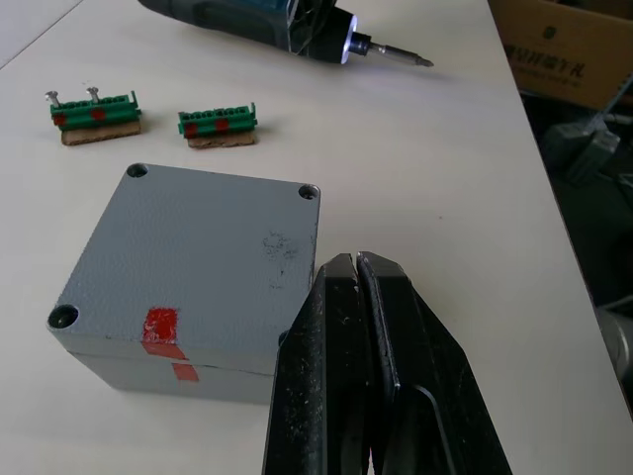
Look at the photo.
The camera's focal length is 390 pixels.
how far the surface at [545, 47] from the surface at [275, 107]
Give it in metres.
1.12 m

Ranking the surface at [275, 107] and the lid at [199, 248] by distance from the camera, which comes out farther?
The surface at [275, 107]

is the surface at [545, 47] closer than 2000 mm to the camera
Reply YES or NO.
YES

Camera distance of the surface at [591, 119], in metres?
1.17 m

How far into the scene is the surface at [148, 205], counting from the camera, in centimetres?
14 cm

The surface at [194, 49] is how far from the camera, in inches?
12 in

